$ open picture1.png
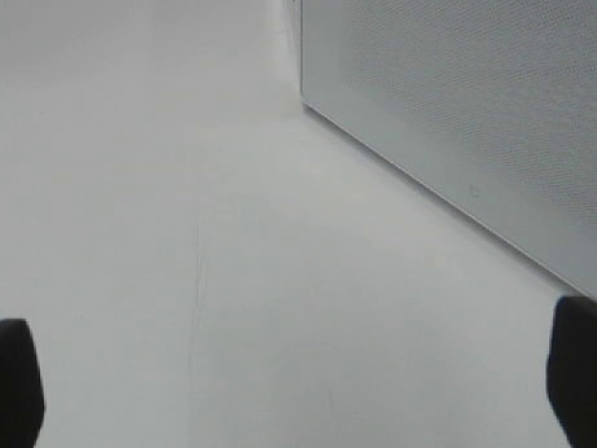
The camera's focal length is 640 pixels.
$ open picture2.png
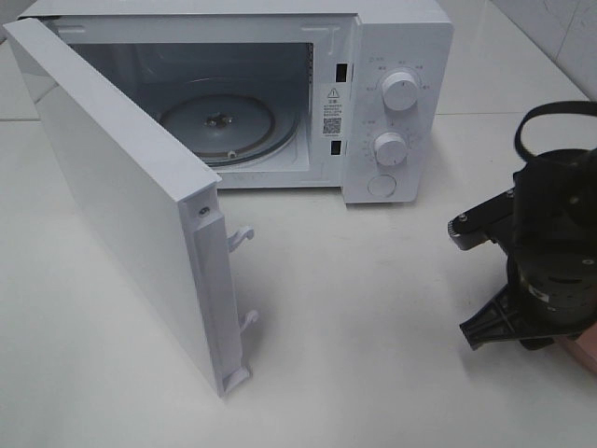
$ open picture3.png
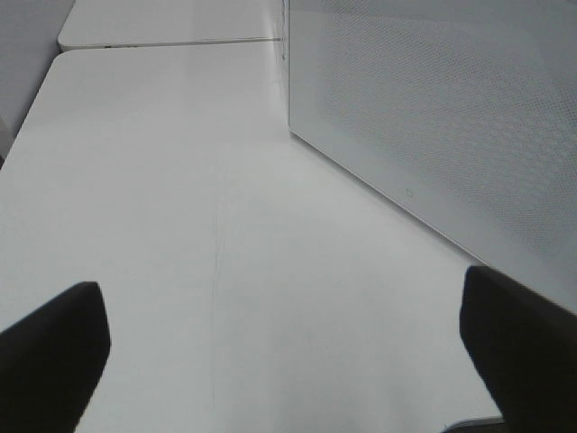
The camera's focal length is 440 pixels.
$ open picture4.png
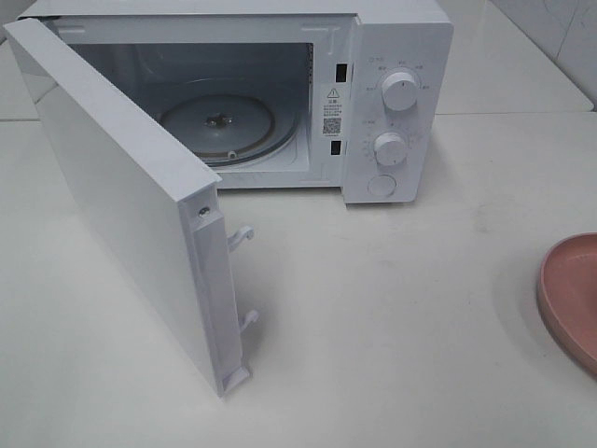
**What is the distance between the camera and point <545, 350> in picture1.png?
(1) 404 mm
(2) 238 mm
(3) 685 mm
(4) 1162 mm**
1

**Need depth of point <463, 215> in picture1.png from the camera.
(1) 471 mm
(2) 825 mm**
1

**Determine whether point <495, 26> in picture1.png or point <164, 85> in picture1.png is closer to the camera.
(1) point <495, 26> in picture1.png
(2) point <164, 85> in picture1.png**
1

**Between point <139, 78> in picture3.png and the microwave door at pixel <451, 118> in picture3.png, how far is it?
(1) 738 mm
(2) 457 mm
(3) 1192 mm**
2

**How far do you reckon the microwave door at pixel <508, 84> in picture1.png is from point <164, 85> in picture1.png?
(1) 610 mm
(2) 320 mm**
2

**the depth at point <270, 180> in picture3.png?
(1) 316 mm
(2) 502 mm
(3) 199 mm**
2

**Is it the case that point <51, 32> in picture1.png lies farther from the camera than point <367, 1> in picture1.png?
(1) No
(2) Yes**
2

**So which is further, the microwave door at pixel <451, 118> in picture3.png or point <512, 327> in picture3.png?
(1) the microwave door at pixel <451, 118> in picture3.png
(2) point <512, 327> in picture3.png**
1

